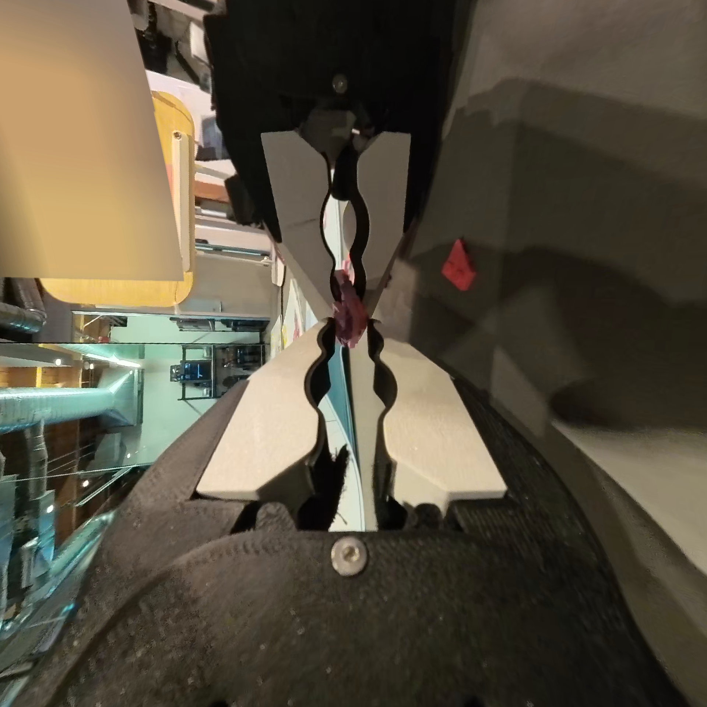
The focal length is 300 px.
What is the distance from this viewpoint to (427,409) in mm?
85

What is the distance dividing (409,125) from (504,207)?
5.8cm

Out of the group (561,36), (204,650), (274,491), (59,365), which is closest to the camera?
(204,650)

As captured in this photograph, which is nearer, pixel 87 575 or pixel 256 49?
pixel 87 575

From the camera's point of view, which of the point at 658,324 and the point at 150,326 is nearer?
the point at 658,324

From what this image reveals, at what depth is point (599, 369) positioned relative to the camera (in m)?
0.080

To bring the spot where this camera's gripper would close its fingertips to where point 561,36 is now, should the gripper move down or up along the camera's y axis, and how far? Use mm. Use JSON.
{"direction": "up", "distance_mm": 80}

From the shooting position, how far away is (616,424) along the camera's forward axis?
0.250 ft

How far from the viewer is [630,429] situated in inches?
2.89

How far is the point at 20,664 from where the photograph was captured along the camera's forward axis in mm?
580

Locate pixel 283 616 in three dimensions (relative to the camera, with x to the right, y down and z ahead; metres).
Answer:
(-0.010, 0.038, 0.043)

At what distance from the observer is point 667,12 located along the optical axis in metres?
0.068

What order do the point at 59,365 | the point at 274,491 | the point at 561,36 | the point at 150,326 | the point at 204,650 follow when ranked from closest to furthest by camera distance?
the point at 204,650 < the point at 274,491 < the point at 561,36 < the point at 59,365 < the point at 150,326

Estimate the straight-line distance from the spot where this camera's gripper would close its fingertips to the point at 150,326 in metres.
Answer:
5.791

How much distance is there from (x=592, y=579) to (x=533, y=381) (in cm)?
5.8

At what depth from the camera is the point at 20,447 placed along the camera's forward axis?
10.619ft

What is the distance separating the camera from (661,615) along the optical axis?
0.223ft

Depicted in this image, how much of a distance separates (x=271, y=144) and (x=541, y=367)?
128mm

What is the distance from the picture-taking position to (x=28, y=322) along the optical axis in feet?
8.678

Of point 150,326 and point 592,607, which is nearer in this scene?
point 592,607

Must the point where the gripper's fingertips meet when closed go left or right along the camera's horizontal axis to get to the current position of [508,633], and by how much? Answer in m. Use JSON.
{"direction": "right", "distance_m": 0.022}

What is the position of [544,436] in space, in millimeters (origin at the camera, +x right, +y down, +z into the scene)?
(60, 26, 93)

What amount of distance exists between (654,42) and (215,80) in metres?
0.125

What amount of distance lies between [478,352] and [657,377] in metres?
0.054

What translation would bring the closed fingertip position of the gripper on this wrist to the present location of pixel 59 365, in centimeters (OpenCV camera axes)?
(-322.6, 15.1, 310.6)

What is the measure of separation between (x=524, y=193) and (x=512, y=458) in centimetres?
8.7

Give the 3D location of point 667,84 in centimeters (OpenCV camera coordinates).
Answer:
(7.2, -6.1, 6.8)
